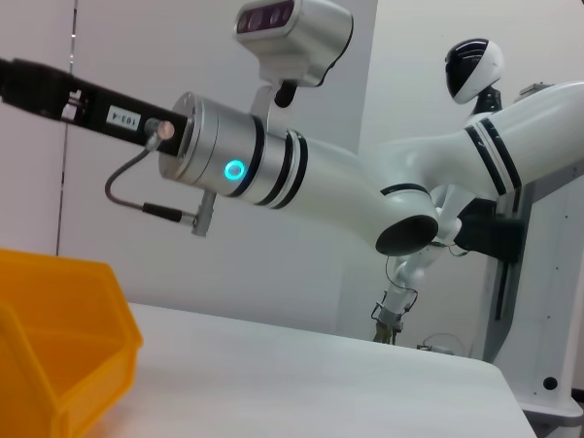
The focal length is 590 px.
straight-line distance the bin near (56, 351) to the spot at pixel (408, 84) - 229 cm.
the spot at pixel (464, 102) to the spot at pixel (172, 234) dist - 145 cm.
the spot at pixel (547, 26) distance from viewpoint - 248 cm.
